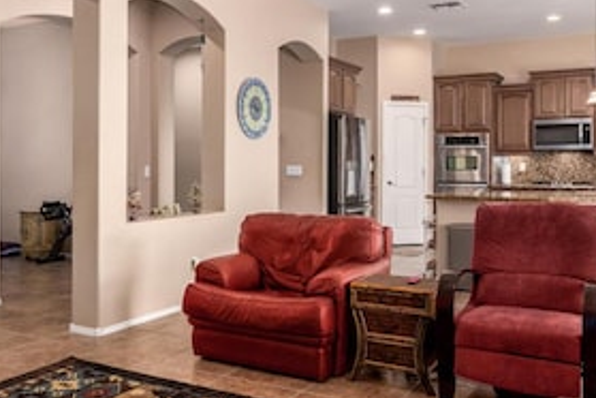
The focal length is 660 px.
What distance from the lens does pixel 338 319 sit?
3.78 meters

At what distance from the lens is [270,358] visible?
3.84 metres

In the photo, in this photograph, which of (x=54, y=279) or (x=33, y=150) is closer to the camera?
(x=54, y=279)

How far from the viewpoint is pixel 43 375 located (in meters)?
3.72

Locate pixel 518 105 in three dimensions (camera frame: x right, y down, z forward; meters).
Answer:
(3.04, -1.31, 9.19)

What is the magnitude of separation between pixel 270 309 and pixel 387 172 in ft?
18.6

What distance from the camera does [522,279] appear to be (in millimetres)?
3671

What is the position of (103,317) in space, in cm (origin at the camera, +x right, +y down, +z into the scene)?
(-135, 81, 459)

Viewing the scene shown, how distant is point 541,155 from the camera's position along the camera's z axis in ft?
30.8

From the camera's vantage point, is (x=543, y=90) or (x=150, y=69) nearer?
(x=150, y=69)

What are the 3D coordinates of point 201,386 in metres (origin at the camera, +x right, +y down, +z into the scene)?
(-0.53, 1.00, 3.61)

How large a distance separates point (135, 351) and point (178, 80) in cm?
483

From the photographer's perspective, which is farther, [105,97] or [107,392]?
[105,97]

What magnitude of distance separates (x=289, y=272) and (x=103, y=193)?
1.40 meters

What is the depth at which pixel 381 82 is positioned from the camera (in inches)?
359

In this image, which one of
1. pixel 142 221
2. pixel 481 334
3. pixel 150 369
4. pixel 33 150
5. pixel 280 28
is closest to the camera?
pixel 481 334

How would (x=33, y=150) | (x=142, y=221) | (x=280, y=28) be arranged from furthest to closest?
1. (x=33, y=150)
2. (x=280, y=28)
3. (x=142, y=221)

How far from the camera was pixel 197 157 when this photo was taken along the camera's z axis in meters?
8.46

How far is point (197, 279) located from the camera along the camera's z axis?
4.16m

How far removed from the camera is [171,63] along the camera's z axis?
779 cm

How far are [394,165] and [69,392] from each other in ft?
21.2

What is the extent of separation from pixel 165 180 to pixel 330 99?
223 cm

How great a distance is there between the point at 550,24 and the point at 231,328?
653 cm
